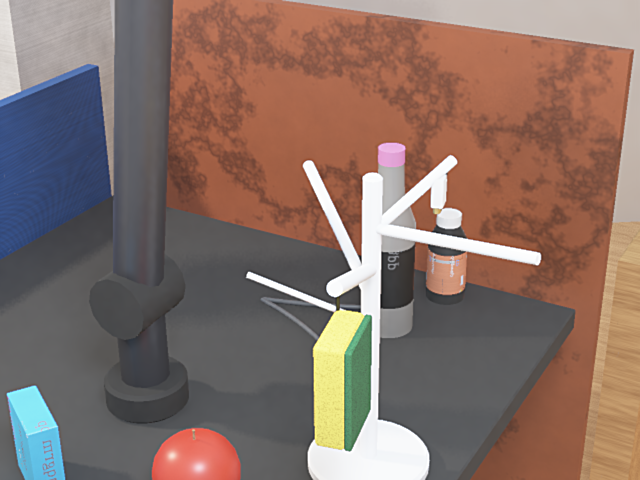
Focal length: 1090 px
Question: farther from camera: the plug near x=438, y=194 than the sponge near x=342, y=380? Reply YES or NO.
Answer: YES

Question: Okay, how far behind pixel x=175, y=439 does pixel x=91, y=181 sit, in cm?
Answer: 64 cm

Question: Which is nearer to us in this shot, pixel x=146, y=315 or the bottle near x=446, y=262?
Answer: pixel x=146, y=315

Question: depth check: pixel x=391, y=66 beyond pixel x=47, y=420? Reply YES or NO.
Answer: YES

